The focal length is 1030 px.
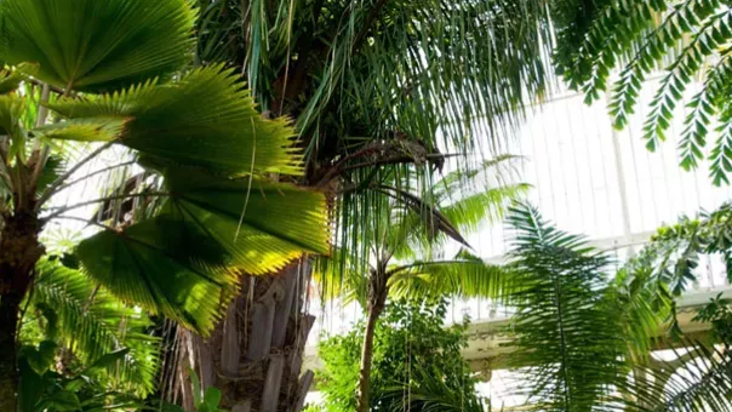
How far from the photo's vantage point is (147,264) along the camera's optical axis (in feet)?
14.3

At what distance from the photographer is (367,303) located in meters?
8.72

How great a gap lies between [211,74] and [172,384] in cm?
257

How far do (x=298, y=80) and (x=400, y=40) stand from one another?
0.56m

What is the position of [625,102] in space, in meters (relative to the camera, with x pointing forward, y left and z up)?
(6.51, -1.64, 0.65)

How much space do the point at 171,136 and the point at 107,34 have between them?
1.32 ft

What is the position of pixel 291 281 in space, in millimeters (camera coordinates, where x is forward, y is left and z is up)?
(5190, 377, -383)

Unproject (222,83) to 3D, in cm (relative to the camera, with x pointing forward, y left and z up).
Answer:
(344, 48, 41)

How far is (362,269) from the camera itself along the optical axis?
5.68 metres

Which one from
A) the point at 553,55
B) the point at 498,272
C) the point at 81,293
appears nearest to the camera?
the point at 553,55

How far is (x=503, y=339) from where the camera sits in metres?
11.6

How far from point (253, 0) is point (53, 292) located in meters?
2.74

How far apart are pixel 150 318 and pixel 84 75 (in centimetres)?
450

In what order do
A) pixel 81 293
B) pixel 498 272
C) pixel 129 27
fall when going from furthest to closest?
pixel 498 272 → pixel 81 293 → pixel 129 27

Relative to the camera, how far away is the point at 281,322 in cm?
507

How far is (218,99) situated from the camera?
3484 millimetres

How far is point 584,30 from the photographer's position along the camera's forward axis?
19.6 ft

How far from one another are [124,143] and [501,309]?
838 centimetres

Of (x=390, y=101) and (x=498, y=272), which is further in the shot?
(x=498, y=272)

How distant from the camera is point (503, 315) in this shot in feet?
38.6

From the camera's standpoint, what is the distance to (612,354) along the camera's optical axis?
20.1 feet

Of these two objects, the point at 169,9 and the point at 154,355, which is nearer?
the point at 169,9

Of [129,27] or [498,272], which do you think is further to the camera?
[498,272]
